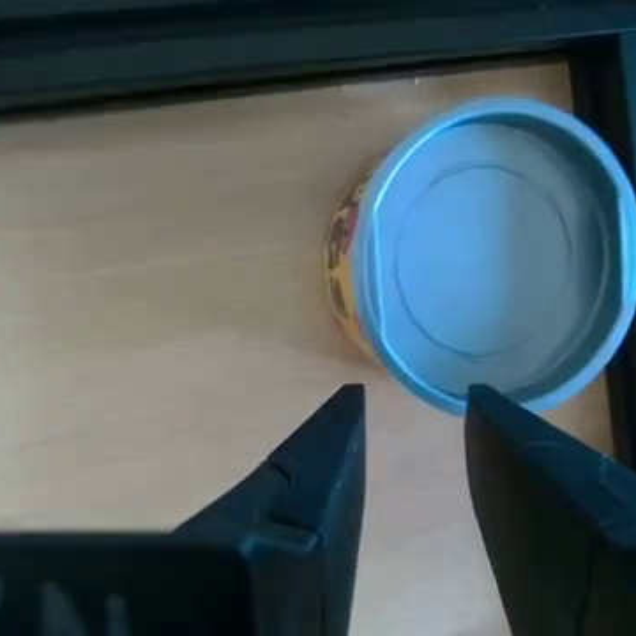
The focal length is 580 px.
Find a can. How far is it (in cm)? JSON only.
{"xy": [486, 241], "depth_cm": 12.0}
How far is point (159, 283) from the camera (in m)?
0.133
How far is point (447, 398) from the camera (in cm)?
11.5
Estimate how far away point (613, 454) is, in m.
0.167
